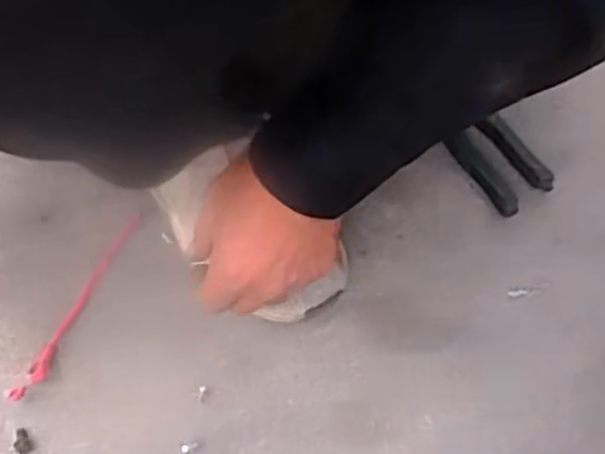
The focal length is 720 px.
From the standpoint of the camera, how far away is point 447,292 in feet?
1.860

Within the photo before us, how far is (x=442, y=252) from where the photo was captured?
58.0 cm

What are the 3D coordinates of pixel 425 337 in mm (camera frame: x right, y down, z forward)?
(93, 86, 550)

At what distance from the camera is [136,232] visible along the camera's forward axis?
54.9 cm

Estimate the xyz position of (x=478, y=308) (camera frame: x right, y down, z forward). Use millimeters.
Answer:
(135, 65, 561)

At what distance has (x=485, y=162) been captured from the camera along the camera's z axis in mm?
597

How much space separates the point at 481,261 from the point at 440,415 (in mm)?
128

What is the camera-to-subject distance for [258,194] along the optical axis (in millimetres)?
417

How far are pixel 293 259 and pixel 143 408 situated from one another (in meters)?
0.177

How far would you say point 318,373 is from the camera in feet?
1.762

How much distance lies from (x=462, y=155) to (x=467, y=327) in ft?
0.471

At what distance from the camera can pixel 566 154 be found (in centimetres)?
60.8

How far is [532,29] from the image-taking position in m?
0.329

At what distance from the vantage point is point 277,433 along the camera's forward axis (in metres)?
0.518

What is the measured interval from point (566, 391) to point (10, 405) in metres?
0.409

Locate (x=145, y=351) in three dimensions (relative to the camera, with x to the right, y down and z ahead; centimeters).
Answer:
(-11.7, 9.4, 52.7)

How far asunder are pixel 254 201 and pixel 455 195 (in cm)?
23.6

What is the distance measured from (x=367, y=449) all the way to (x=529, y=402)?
0.125 meters
